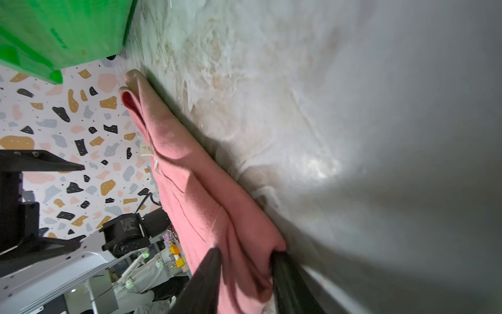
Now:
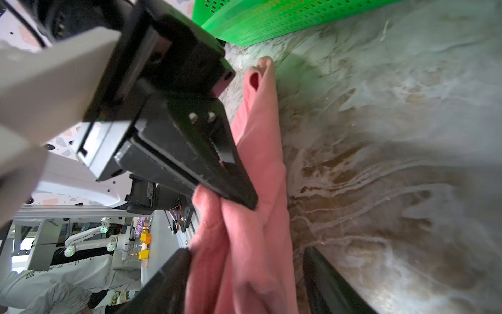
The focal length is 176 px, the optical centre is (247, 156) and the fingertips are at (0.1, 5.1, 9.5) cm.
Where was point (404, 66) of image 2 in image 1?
[195, 39]
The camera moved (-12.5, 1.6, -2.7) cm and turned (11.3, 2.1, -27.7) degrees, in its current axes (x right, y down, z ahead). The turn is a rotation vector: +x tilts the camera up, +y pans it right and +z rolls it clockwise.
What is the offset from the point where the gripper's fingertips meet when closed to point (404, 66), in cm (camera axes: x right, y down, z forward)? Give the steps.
Same point in image 1: (195, 39)
Lens distortion: small
Without the rotation = (195, 39) rotated by (-11.3, -2.1, 27.7) degrees = (241, 72)
Disparity in x = 241 - 404 = -163 px
Pixels from centre = 241 - 247 = -6 px
Depth = (focal length * move right - pixels from centre * move ahead) / disparity = (176 * (-12.5) - (-6) * (-2.7)) / (-163) = (-2200 - 16.2) / (-163) = -2216.2 / (-163) = 13.6 cm
Right of the camera ≈ 12.2 cm
Down from the camera ≈ -6.5 cm
From the fingertips = (right, down, depth) - fingertips = (12.2, -6.5, 13.6) - (0.1, 5.1, 9.5) = (12.1, -11.6, 4.1) cm
Would closing now pinch that exact spot? no
